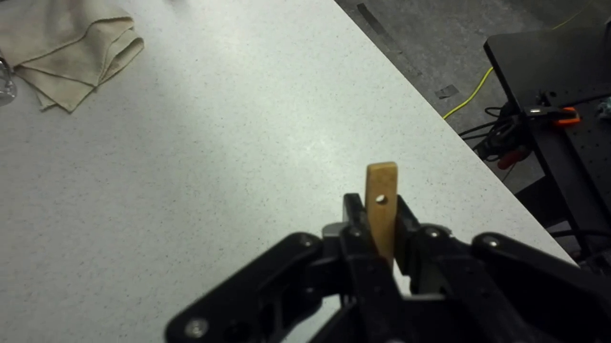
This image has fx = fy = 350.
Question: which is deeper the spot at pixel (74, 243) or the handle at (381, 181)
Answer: the spot at pixel (74, 243)

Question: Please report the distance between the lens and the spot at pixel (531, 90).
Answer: 60.1 centimetres

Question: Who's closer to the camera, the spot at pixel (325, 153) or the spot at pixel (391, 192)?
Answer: the spot at pixel (391, 192)

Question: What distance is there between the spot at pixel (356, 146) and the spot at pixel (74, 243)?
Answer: 31.5 centimetres

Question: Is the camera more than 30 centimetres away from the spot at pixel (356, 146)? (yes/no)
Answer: yes

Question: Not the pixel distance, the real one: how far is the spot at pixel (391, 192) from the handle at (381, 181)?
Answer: 0.7 centimetres

